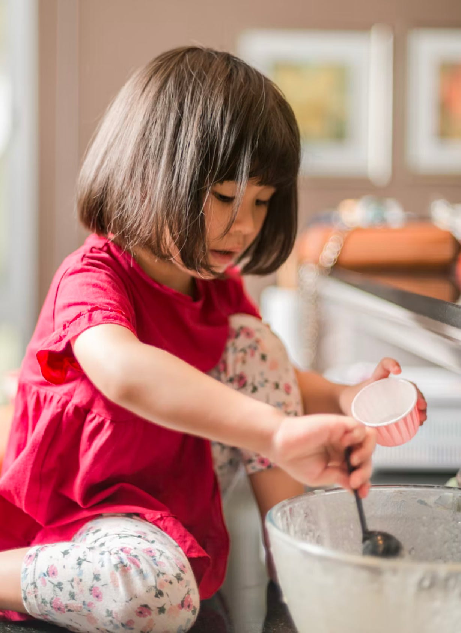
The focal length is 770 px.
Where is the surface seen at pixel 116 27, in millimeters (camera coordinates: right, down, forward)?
(-489, -1244, 3311)

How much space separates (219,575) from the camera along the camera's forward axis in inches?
34.1

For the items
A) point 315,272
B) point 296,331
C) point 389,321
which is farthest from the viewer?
point 296,331

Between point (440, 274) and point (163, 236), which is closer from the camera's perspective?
point (163, 236)

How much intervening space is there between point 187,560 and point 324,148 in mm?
2927

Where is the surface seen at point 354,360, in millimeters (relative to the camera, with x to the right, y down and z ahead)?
(302, 108, 1876)

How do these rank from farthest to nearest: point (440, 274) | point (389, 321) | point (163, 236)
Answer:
point (440, 274)
point (389, 321)
point (163, 236)

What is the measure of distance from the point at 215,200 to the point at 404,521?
1.23 ft

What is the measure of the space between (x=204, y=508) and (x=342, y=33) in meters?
2.99

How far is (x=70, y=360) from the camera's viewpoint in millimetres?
775

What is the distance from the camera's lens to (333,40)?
11.3ft

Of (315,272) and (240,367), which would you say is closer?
(240,367)

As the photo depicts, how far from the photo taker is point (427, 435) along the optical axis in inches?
57.9

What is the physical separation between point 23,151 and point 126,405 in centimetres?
290

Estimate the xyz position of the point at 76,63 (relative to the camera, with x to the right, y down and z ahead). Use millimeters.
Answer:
(-658, -1083, 3297)

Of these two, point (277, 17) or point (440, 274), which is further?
point (277, 17)

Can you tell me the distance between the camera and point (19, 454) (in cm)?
87

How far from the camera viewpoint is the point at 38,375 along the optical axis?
865 millimetres

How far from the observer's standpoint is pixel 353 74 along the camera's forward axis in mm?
3467

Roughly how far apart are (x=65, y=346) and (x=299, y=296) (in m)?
1.51

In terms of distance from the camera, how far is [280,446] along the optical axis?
589 mm

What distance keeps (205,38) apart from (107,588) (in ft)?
9.98

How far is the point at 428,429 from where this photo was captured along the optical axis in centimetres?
147
